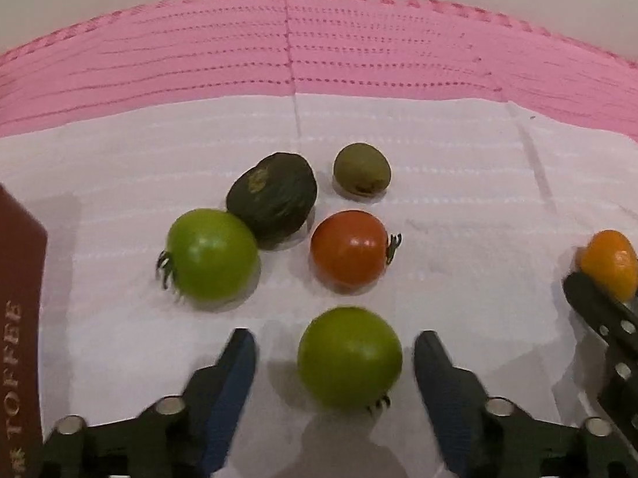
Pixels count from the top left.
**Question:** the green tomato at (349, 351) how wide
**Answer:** Approximately 1.4 inches

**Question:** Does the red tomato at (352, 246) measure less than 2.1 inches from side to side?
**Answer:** Yes

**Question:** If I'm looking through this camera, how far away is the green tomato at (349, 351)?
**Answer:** Approximately 4.3 inches

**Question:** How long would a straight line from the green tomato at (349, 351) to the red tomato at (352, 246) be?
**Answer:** Approximately 1.6 inches

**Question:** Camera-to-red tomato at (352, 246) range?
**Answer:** Approximately 5.3 inches

